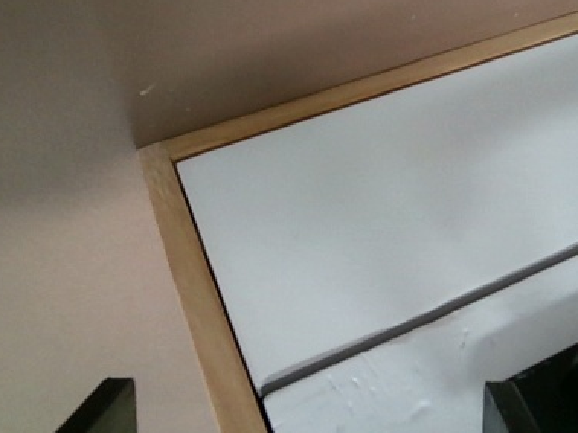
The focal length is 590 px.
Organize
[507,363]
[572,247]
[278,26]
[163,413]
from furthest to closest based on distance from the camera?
[163,413], [278,26], [572,247], [507,363]

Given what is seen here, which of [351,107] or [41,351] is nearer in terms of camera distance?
[351,107]

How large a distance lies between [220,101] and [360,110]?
0.195ft

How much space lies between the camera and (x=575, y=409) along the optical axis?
157 millimetres

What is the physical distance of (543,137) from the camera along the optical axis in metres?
0.228

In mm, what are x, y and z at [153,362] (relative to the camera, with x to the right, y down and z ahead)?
(-76, 83, 354)

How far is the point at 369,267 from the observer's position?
198 millimetres

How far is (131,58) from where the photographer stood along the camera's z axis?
21.0 centimetres

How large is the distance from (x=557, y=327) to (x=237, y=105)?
0.483ft

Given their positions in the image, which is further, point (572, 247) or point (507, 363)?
point (572, 247)

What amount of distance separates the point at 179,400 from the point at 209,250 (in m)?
0.217

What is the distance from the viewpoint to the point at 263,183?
230 millimetres

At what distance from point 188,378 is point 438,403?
245 mm

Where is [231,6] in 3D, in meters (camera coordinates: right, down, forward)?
(-0.020, -0.075, 0.208)

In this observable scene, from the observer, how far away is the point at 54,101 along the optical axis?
0.694ft

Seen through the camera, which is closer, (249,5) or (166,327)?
(249,5)

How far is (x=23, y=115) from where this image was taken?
0.211 metres

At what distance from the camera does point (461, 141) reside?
0.232 m

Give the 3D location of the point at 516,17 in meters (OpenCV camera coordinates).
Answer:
(0.107, -0.094, 0.263)

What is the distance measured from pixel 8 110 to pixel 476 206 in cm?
16.6

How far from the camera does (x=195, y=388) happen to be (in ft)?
1.297

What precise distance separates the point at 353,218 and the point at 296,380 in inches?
2.48

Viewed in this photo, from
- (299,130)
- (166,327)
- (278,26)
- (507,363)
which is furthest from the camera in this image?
(166,327)
